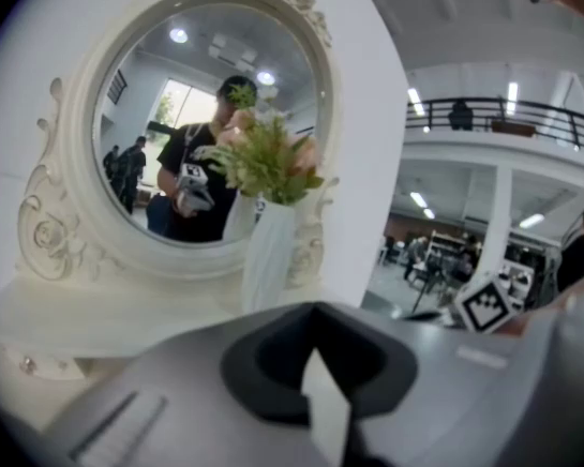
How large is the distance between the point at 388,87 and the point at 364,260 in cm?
81.7

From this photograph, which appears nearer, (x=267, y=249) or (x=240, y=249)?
(x=267, y=249)

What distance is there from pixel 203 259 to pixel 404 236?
19.979 ft

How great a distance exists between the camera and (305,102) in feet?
1.039

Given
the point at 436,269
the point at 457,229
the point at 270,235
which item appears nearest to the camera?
the point at 270,235

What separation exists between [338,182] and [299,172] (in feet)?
0.682

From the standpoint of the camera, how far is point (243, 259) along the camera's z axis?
12.12 inches

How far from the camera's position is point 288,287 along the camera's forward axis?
1.369ft

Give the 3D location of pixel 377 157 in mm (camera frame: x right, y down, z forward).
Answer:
(333, -298, 538)

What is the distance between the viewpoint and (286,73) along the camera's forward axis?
0.270 meters

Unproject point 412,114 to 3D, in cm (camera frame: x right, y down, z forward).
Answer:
(230.3, -235.0, 215.2)

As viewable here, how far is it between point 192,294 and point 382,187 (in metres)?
0.747

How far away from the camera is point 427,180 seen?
8.892 ft

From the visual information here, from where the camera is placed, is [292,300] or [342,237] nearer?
[292,300]

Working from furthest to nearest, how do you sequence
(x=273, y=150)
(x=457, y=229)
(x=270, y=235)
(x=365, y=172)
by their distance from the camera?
(x=457, y=229)
(x=365, y=172)
(x=270, y=235)
(x=273, y=150)

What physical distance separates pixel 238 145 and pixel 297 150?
8.4cm

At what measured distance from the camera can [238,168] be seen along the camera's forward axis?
235mm

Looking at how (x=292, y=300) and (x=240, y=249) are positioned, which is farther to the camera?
(x=292, y=300)

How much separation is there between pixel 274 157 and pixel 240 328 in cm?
20.3

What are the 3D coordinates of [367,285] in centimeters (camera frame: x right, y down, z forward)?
(40.4, 29.2, 80.7)

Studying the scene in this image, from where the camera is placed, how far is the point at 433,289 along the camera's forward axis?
267.7 centimetres

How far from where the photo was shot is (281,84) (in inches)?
10.85

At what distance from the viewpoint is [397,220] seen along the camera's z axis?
16.519 feet
